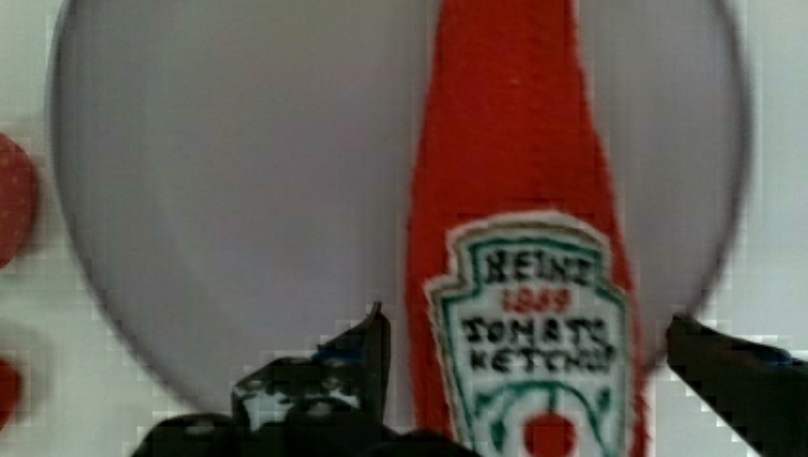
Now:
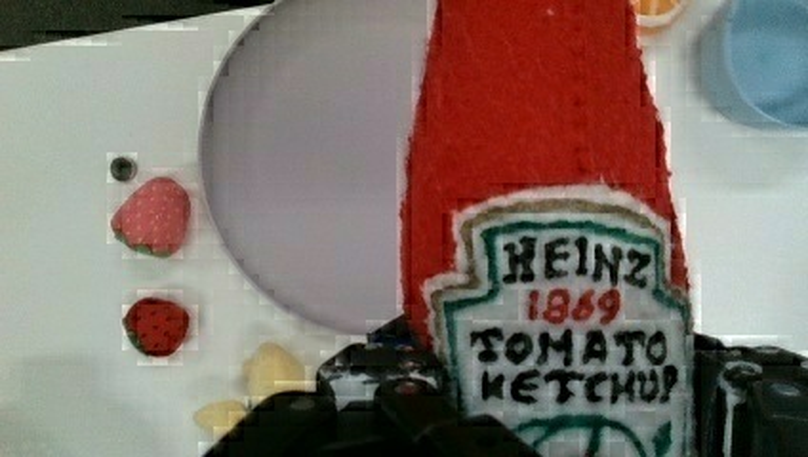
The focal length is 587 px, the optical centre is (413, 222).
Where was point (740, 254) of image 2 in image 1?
out of view
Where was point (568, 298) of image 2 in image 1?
moved
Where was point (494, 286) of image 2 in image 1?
moved
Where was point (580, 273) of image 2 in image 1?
moved
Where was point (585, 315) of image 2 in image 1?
moved
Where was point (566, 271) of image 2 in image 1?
moved
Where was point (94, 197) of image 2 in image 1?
out of view
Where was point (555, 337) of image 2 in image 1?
moved
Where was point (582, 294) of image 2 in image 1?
moved
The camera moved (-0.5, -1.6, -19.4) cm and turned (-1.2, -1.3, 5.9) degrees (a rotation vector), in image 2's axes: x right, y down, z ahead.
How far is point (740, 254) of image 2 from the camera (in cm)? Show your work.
Match in image 1: out of view, so can't triangulate
Estimated depth ≈ 44.6 cm
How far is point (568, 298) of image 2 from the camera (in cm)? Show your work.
Match in image 1: it moved, so can't triangulate
Estimated depth ≈ 13.1 cm
